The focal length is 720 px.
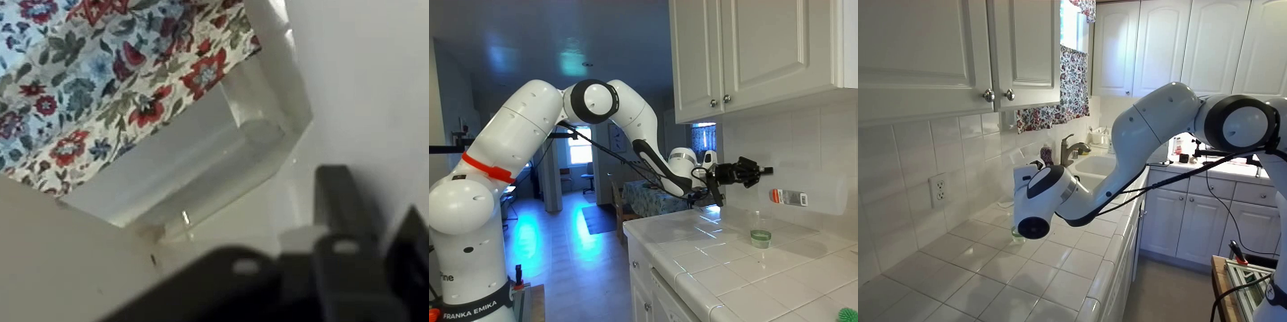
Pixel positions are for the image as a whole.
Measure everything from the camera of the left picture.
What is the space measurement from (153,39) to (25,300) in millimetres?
281

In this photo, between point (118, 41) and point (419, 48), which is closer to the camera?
point (419, 48)

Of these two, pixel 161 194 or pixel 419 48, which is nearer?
pixel 419 48

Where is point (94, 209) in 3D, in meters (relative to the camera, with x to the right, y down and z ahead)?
(-0.102, 0.040, 0.618)

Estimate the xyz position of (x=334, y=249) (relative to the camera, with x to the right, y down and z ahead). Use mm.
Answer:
(21, 15, 127)

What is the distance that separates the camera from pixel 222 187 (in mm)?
575

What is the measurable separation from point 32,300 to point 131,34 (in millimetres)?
283

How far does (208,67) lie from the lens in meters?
0.547

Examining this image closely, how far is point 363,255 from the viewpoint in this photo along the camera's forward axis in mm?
125

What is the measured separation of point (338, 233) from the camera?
131 millimetres

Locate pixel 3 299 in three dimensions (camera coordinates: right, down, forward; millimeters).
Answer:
(-112, 73, 390)

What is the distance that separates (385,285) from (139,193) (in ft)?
1.625

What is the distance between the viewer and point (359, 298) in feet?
0.342

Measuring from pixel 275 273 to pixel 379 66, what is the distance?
0.064m

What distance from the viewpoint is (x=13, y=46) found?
736mm

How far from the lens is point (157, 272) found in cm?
54.2

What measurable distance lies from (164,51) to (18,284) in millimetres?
261

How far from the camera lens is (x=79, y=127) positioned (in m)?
0.620

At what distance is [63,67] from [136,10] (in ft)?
0.295

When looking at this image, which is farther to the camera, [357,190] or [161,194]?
[161,194]

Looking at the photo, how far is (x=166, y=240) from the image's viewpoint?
587 millimetres
